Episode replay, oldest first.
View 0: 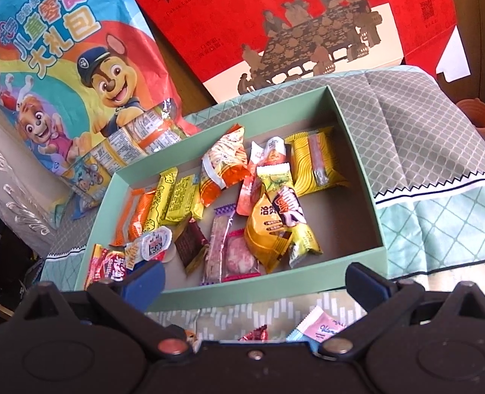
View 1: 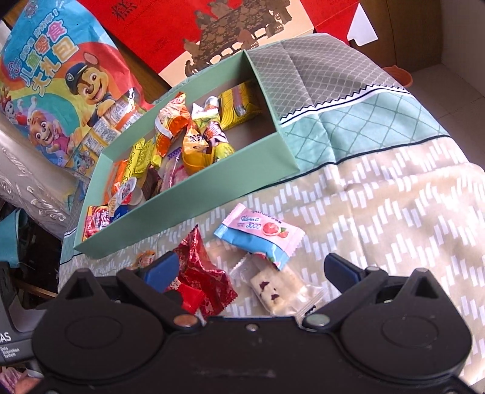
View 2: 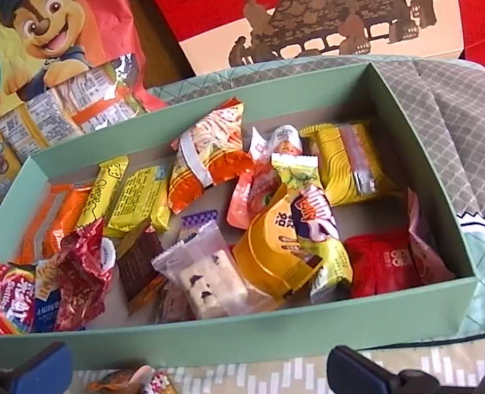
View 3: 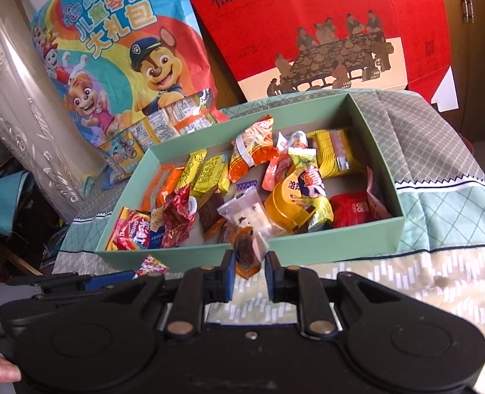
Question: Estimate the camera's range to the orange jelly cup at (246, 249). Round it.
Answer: 5in

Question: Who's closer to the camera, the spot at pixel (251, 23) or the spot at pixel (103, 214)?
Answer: the spot at pixel (251, 23)

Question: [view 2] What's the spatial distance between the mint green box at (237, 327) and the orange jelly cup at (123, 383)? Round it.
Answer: 4in

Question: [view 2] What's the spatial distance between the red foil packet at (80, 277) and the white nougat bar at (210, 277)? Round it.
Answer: 4in

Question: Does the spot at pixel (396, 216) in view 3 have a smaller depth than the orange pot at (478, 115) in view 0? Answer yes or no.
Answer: yes

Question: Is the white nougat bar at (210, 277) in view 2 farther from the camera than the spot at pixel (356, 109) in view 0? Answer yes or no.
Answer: no

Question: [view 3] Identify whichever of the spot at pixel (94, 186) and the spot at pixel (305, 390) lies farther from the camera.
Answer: the spot at pixel (94, 186)

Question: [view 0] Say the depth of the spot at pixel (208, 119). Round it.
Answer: 20in

